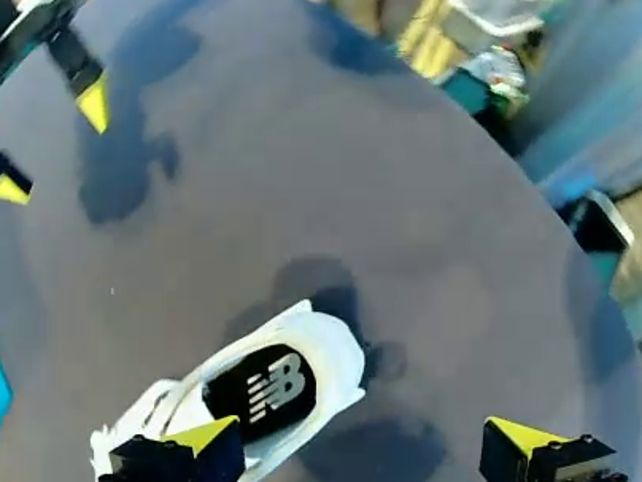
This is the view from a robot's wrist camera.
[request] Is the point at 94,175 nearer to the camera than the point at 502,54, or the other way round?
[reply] The point at 94,175
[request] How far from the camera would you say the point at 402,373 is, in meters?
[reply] 0.262 metres
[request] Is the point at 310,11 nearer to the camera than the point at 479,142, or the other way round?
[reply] The point at 479,142
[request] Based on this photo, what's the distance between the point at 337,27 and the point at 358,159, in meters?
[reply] 0.206 metres
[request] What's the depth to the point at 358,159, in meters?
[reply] 0.316 metres
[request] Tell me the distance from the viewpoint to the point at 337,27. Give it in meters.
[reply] 0.370 metres
